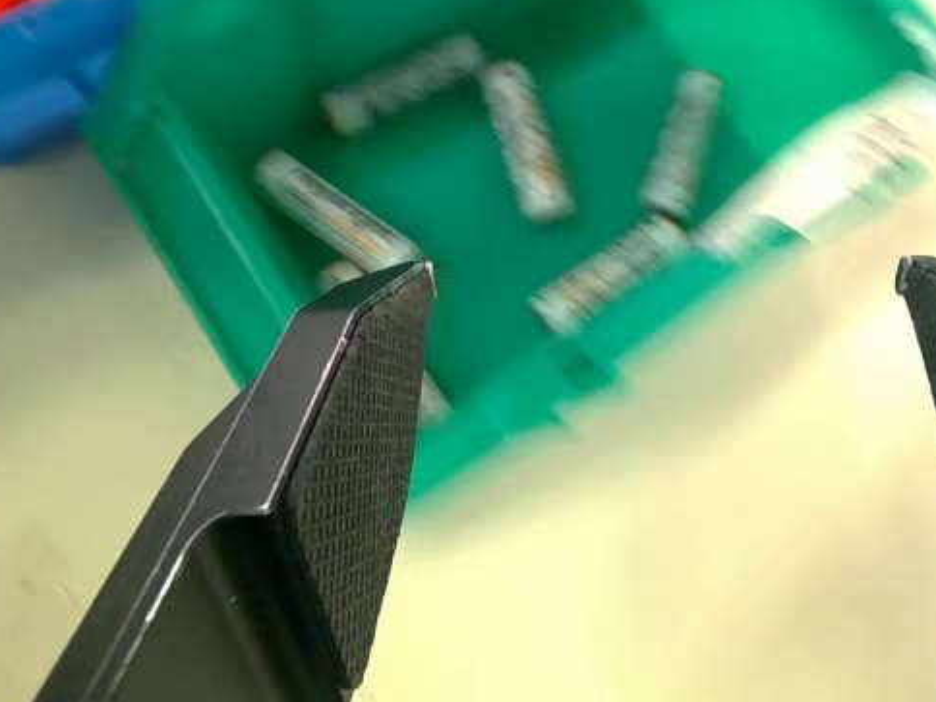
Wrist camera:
<question>How wide do my fingers need to spread to hold the battery near (x=534, y=167)? Tell me briefly.</question>
<answer>Around 1.4 centimetres across.</answer>
<question>Please tell me the depth of the battery near (x=534, y=167) as seen from the camera. Answer in a sentence.</question>
<answer>The battery near (x=534, y=167) sits about 22.2 centimetres away.</answer>
